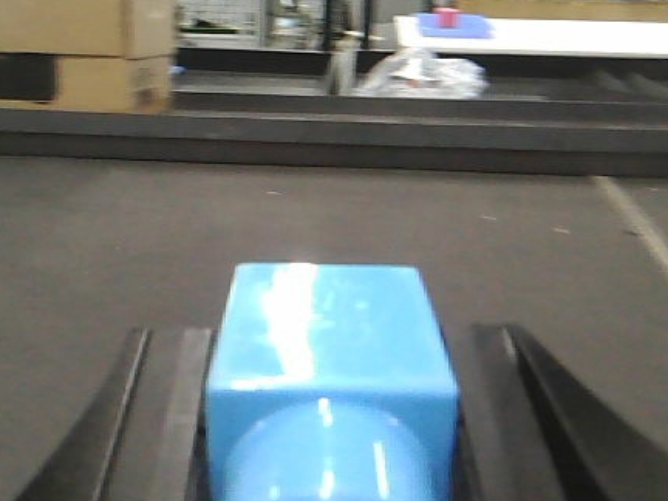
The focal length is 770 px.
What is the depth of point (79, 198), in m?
1.045
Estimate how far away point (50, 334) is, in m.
0.744
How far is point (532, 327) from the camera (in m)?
0.768
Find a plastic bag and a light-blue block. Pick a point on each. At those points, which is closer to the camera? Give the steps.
Plastic bag: pixel (413, 74), depth ≈ 181.0 cm
Light-blue block: pixel (331, 385), depth ≈ 9.1 cm
Comparison: 9.1 < 181.0
Closer: light-blue block
